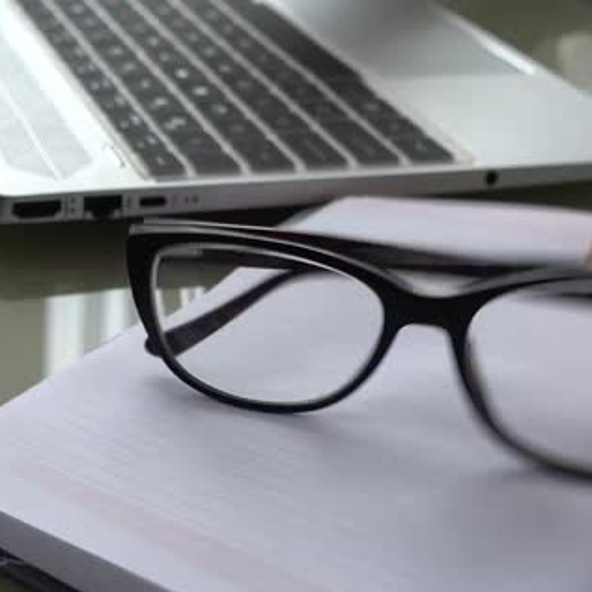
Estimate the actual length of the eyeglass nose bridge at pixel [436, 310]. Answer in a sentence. Measured end to end, the eyeglass nose bridge at pixel [436, 310] is approximately 0.017m.
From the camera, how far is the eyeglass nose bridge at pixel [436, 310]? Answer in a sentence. The photo places the eyeglass nose bridge at pixel [436, 310] at a depth of 0.371m.
